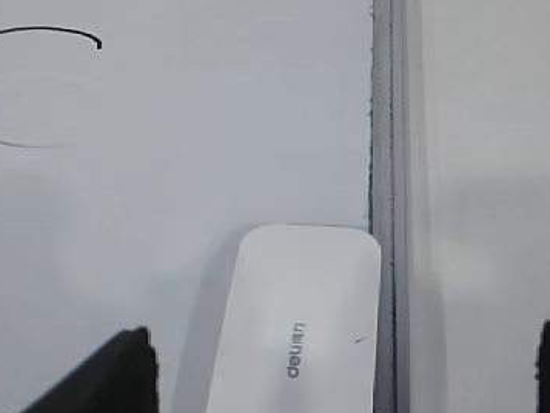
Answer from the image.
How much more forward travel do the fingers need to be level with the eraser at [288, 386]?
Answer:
12.8 cm
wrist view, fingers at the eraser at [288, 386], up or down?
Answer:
Down
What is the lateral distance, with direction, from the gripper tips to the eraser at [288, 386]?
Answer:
1.8 cm to the left
